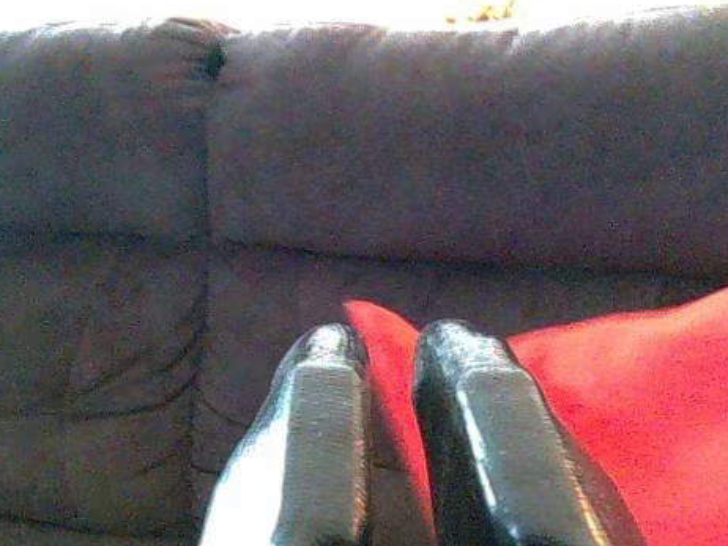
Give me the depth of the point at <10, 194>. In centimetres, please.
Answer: 61.6 centimetres.
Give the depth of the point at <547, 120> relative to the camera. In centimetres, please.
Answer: 49.7 centimetres.
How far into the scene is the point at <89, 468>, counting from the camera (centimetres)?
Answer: 62.6 centimetres.
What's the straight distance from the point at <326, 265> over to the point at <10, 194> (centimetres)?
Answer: 32.2 centimetres.
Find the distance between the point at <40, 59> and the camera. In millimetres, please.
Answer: 594 millimetres.
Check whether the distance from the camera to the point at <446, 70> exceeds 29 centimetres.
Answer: Yes.
